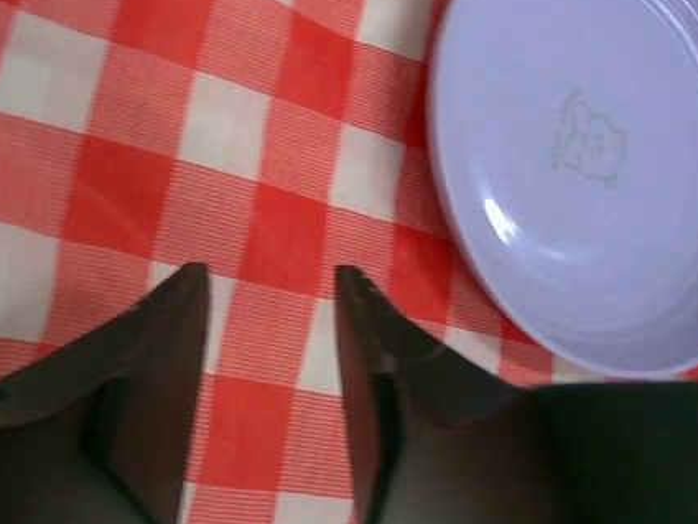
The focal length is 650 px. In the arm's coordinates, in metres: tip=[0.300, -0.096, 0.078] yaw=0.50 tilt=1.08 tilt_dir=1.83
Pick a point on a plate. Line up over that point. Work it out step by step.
Plate: at (614, 145)
Where the gripper would land: (207, 285)
Error right in the picture ~ 0.184 m
Error up in the picture ~ 0.061 m
Picture right, in the arm's axes = (cos(yaw), sin(yaw)) = (cos(0.50), sin(0.50)) = (0.878, 0.479)
Picture up, in the arm's axes = (-sin(yaw), cos(yaw)) = (-0.479, 0.878)
Move = error right * picture right + error up * picture up = 0.184 * (0.878, 0.479) + 0.061 * (-0.479, 0.878) = (0.132, 0.142) m
Goal = tip + move = (0.300, -0.096) + (0.132, 0.142) = (0.432, 0.046) m
Distance to move = sqrt(0.132**2 + 0.142**2) = 0.194 m
Already lined up (within 0.02 m)? 0.194 >= 0.02, so no
